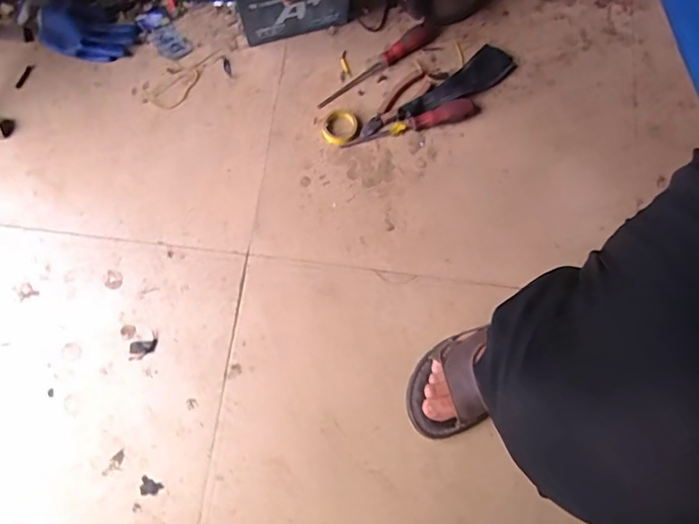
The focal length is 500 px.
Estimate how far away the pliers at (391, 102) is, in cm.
83.3
